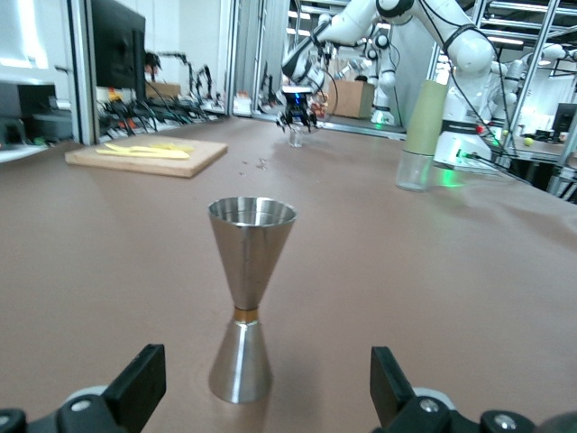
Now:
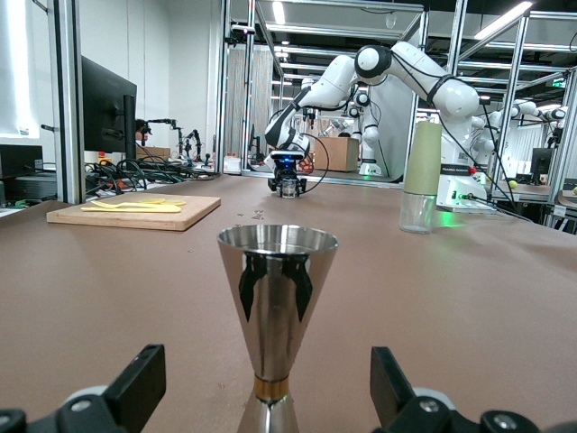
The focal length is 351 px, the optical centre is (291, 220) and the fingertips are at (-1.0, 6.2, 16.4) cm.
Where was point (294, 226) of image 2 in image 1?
[267, 199]
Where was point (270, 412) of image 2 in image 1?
[244, 331]
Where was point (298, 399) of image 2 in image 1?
[269, 325]
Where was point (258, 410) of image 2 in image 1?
[235, 329]
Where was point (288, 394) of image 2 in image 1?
[258, 320]
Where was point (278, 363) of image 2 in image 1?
[249, 298]
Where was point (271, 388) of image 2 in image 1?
[246, 315]
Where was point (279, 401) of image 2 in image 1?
[250, 324]
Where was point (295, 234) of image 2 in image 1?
[267, 205]
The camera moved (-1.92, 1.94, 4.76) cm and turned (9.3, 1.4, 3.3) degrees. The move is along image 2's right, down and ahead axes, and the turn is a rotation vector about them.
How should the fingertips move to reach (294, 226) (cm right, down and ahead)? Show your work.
In image 1: (267, 199)
Lens distortion: small
Without the rotation = (267, 199) rotated by (-9.3, -1.4, -3.3) degrees = (259, 258)
Shift in x = 259 - 294 = -35 px
Pixels from centre = 259 - 291 = -32 px
Depth = (focal length · move right - pixels from centre · move ahead) / shift = (351 · (-1.92) - (-32) · 4.76) / (-35) = (-673.92 - (-152.32)) / (-35) = -521.6 / (-35) = 14.9 cm
Right of the camera = (x - centre x) · depth / focal length = (294 - 291) · 14.9 / 351 = 0.1 cm
Down from the camera = (y - centre y) · depth / focal length = (226 - 220) · 14.9 / 351 = 0.3 cm
From the fingertips = (right, down, depth) - fingertips = (0.1, 0.3, 14.9) - (-1.0, 6.2, 16.4) = (1.1, -5.9, -1.5) cm
Would closing now pinch that exact spot? no
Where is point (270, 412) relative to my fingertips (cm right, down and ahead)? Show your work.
In image 1: (244, 331)
Lens distortion: small
Without the rotation = (244, 331) rotated by (-9.3, -1.4, -3.3) degrees = (240, 401)
Shift in x = 240 - 270 = -30 px
Pixels from centre = 240 - 291 = -51 px
Depth = (focal length · move right - pixels from centre · move ahead) / shift = (351 · (-1.92) - (-51) · 4.76) / (-30) = (-673.92 - (-242.76)) / (-30) = -431.16 / (-30) = 14.4 cm
Right of the camera = (x - centre x) · depth / focal length = (270 - 291) · 14.4 / 351 = -0.9 cm
Down from the camera = (y - centre y) · depth / focal length = (412 - 220) · 14.4 / 351 = 7.9 cm
From the fingertips = (right, down, depth) - fingertips = (-0.9, 7.9, 14.4) - (-1.0, 6.2, 16.4) = (0.1, 1.7, -2.0) cm
Would closing now pinch that exact spot? maybe
